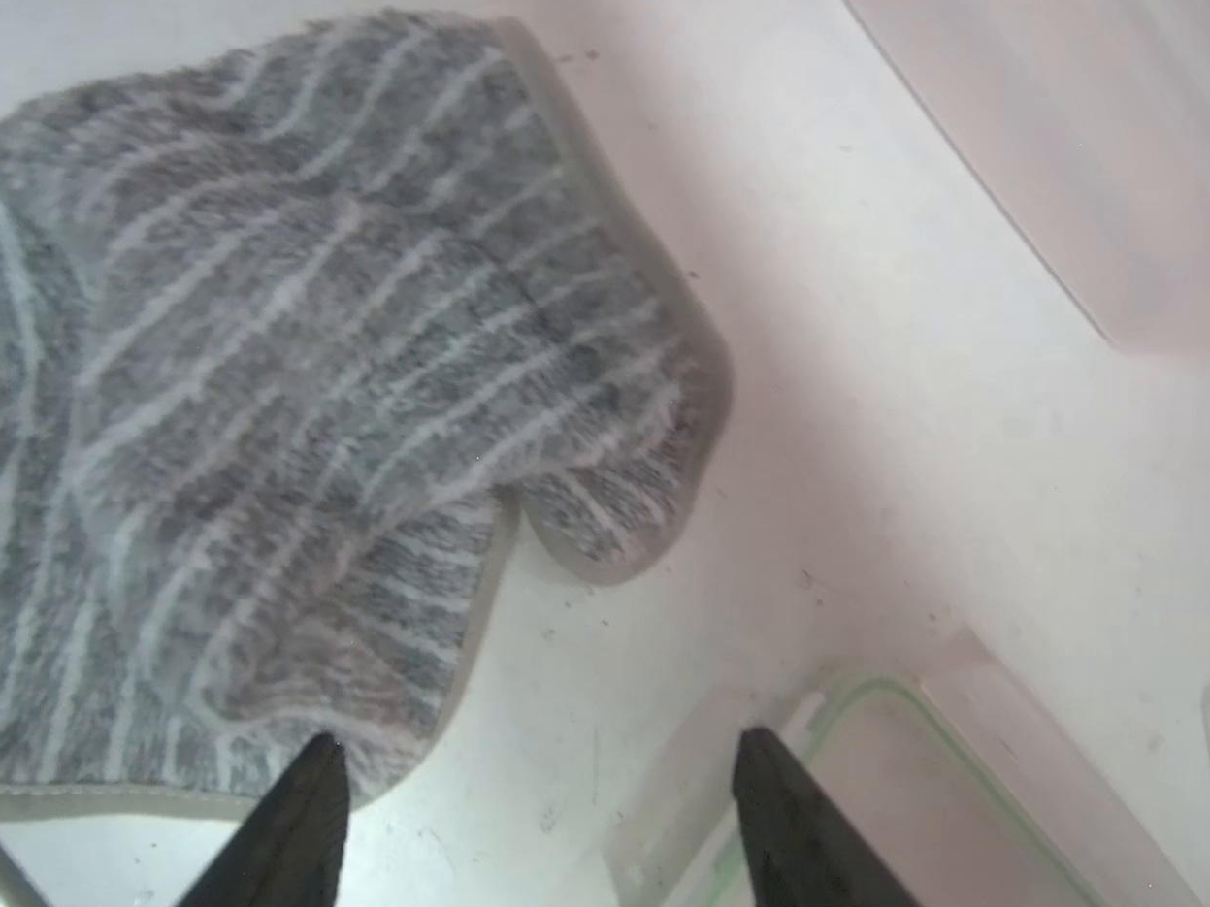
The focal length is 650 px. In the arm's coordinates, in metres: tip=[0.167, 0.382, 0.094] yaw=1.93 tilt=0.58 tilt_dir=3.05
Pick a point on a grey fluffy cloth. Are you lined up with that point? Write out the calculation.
Grey fluffy cloth: pixel (326, 312)
Spot straight below the gripper: (459, 627)
Error right in the picture ~ -0.033 m
Error up in the picture ~ 0.068 m
Picture right, in the arm's axes = (cos(yaw), sin(yaw)) = (cos(1.93), sin(1.93)) = (-0.352, 0.936)
Picture up, in the arm's axes = (-sin(yaw), cos(yaw)) = (-0.936, -0.352)
Move = error right * picture right + error up * picture up = -0.033 * (-0.352, 0.936) + 0.068 * (-0.936, -0.352) = (-0.052, -0.055) m
Target = tip + move = (0.167, 0.382) + (-0.052, -0.055) = (0.115, 0.327) m
Length of the move = sqrt((-0.052)**2 + (-0.055)**2) = 0.076 m
Lined up (within 0.02 m)? 0.076 >= 0.02, so no
